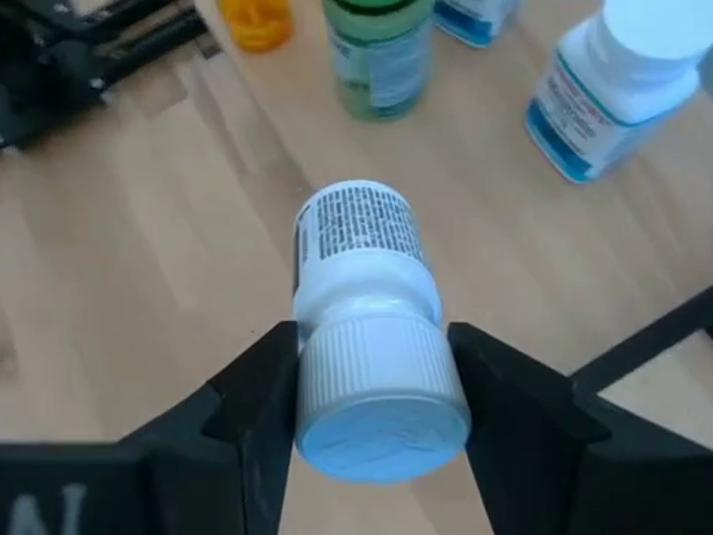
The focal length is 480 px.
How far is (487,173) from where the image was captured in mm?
248

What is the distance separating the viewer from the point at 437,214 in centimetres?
24.3

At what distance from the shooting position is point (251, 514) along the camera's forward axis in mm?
69

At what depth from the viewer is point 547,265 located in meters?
0.233

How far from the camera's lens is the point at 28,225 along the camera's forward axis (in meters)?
0.421

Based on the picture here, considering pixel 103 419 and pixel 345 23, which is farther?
pixel 103 419

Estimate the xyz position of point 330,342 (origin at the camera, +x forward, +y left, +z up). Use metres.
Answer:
(0.086, 0.005, -0.013)

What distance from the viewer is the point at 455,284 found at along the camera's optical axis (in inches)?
9.16

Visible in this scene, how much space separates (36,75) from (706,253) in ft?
1.695

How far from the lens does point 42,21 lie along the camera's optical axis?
396 mm

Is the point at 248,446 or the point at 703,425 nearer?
the point at 248,446

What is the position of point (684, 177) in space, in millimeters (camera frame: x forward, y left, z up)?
(241, -157, 43)

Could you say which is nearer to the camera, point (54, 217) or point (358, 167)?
point (358, 167)

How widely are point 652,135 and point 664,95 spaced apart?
7.8 cm

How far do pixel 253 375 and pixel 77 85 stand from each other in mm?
468

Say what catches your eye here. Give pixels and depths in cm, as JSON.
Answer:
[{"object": "white bottle", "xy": [357, 237], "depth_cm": 10.6}]

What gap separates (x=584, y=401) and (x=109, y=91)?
511 mm

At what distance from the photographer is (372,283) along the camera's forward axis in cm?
9.6
